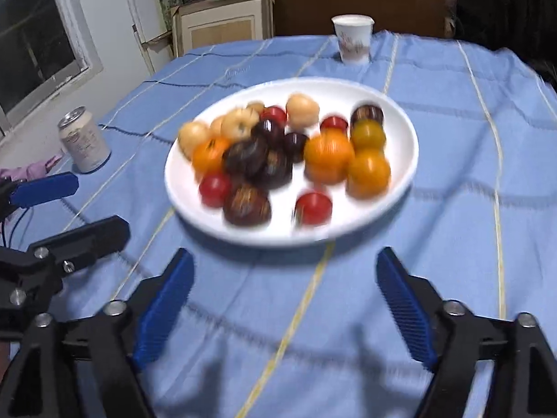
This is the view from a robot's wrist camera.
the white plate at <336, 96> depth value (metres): 0.349
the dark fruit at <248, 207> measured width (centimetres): 3.9
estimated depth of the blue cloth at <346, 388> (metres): 0.138
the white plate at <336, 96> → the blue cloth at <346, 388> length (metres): 0.319
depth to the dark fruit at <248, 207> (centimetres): 22.4
